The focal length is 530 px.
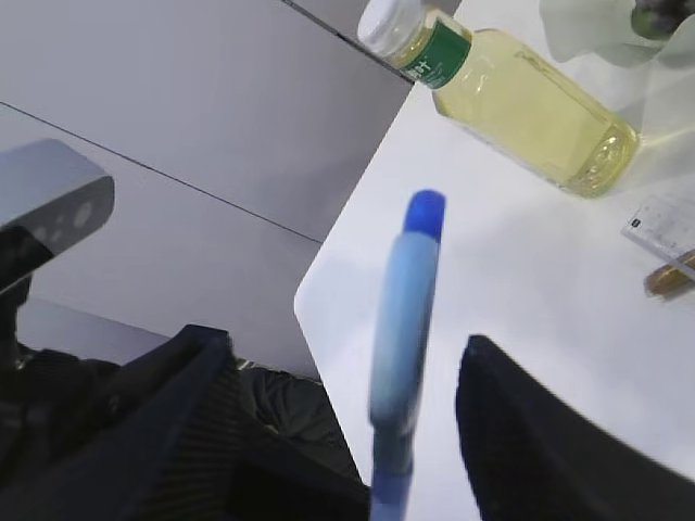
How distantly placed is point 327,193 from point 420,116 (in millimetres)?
518

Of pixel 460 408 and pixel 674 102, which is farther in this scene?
pixel 674 102

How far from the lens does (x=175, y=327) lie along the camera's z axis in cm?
128.8

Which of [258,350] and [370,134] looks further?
[258,350]

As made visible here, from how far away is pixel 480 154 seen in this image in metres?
0.530

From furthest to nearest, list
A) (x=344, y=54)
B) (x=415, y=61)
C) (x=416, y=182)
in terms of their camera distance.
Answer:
1. (x=344, y=54)
2. (x=416, y=182)
3. (x=415, y=61)

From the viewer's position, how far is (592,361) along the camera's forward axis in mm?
340

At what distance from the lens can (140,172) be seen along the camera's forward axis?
3.456 feet

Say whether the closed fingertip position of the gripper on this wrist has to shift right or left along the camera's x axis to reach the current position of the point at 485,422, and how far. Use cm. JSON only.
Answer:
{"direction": "right", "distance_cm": 2.6}

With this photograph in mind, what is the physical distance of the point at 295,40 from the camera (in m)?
0.991

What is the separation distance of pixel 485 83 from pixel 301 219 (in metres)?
0.880

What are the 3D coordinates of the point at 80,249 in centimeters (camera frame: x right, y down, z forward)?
(-56.0, 2.1, 111.8)

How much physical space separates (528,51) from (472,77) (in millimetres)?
42

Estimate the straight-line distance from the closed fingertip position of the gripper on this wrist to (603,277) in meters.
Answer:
0.291

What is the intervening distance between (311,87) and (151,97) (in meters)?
0.295

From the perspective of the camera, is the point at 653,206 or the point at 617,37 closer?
the point at 653,206

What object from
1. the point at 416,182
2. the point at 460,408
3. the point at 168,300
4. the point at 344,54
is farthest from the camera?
the point at 168,300

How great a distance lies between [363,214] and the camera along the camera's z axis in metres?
0.705

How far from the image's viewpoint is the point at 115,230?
43.68 inches

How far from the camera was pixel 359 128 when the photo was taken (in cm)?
110.5

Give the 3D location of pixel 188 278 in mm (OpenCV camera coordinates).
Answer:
(-367, 90, 1215)

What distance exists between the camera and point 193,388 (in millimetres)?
94

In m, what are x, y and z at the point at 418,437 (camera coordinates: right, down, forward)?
(0.058, 0.167, 0.449)

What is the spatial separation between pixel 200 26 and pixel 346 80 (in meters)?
0.286

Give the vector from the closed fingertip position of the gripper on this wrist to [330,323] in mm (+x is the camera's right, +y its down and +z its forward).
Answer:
(-23, 82, 549)

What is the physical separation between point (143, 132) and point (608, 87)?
0.837 meters

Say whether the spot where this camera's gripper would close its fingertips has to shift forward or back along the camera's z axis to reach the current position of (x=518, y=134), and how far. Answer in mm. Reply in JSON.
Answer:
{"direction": "forward", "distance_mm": 229}
